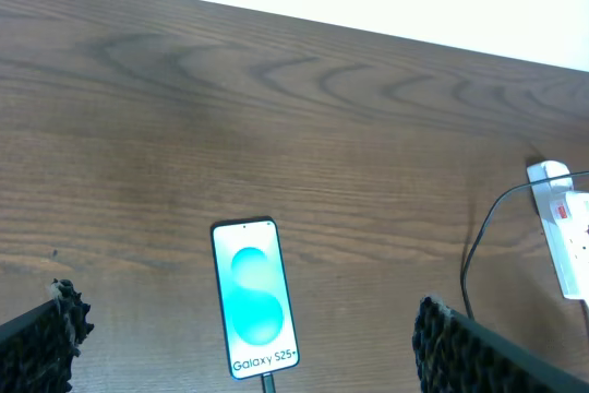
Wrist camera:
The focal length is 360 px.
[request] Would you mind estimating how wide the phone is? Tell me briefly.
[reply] Maybe 73 mm.
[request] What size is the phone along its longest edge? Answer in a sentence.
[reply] That's around 158 mm.
